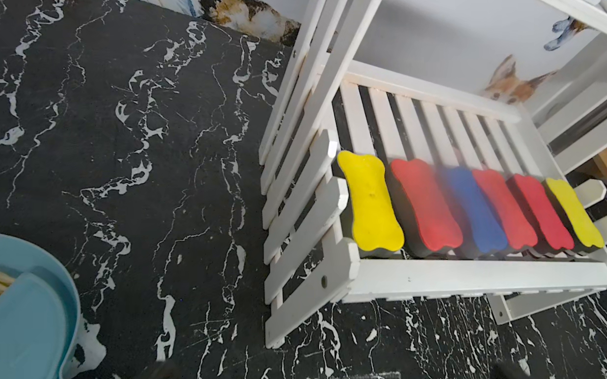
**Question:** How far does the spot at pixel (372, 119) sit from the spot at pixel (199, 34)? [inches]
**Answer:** About 12 inches

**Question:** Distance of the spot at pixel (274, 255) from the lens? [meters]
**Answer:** About 0.31 meters

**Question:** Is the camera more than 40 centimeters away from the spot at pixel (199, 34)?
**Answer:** Yes

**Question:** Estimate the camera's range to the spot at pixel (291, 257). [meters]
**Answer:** About 0.25 meters

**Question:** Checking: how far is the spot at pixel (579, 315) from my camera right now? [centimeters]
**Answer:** About 43 centimeters

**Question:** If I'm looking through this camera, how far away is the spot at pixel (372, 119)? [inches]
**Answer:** About 12 inches

